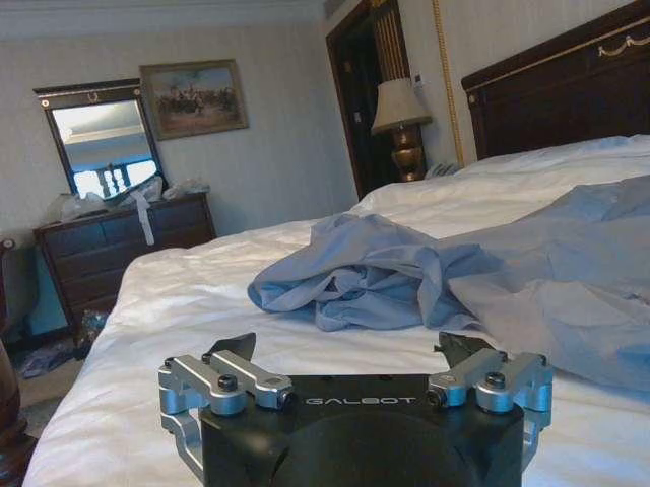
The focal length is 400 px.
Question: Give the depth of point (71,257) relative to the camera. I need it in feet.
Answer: 9.1 feet

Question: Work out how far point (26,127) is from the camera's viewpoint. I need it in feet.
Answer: 9.9 feet

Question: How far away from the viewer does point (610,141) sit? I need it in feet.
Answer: 5.5 feet

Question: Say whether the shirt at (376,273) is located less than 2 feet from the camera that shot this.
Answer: yes

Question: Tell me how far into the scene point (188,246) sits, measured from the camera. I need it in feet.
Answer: 10.2 feet

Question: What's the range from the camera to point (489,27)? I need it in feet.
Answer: 7.4 feet

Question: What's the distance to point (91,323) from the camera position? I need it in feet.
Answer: 9.2 feet

